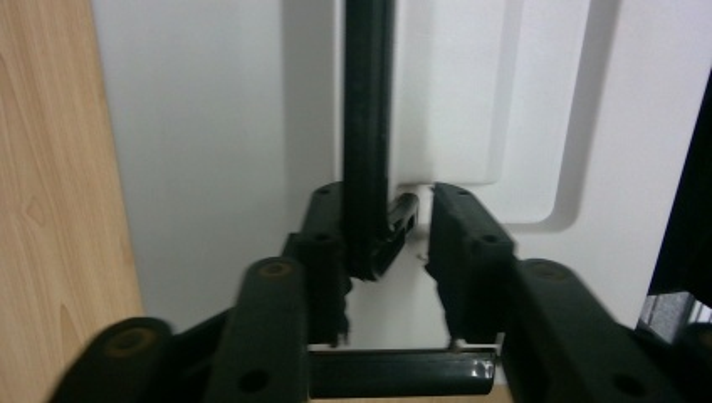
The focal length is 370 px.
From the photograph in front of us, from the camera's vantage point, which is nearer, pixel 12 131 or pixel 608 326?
pixel 608 326

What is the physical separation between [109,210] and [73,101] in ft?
0.25

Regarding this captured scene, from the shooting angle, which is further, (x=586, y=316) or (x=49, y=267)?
(x=49, y=267)

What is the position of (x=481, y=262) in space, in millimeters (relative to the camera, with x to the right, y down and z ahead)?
(27, 13, 78)

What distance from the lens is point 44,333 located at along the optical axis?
0.28 meters

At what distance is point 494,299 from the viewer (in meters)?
0.08

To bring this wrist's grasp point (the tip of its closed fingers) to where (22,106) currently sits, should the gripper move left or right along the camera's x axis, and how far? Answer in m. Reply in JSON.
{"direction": "left", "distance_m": 0.223}

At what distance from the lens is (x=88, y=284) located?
10.69 inches

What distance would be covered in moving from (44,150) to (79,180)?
0.090ft

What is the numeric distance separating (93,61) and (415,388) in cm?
26.1

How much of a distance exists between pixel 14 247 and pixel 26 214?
0.095 feet

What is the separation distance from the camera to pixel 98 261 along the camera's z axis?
10.48 inches

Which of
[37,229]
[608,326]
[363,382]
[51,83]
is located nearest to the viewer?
[608,326]

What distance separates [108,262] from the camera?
0.27 m

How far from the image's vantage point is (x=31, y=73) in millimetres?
227

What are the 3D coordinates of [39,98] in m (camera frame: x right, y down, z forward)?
(-0.202, -0.066, 0.231)

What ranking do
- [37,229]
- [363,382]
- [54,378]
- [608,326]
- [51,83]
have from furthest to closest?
[54,378]
[37,229]
[51,83]
[363,382]
[608,326]

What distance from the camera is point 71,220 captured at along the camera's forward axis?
0.26 meters

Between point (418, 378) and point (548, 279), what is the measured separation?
55mm

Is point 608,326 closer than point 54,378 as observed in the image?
Yes

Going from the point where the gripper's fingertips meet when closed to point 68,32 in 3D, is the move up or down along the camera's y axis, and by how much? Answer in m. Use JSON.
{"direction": "up", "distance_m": 0.111}

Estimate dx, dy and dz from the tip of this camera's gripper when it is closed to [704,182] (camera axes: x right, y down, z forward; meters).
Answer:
(0.244, -0.022, 0.150)

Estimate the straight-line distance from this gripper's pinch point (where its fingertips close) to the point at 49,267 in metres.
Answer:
0.28

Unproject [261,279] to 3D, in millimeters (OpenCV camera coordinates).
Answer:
(-19, 15, 72)

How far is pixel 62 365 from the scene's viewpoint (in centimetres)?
29.0

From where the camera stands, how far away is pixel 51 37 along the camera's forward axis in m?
0.22

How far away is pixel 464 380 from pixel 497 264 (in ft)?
0.15
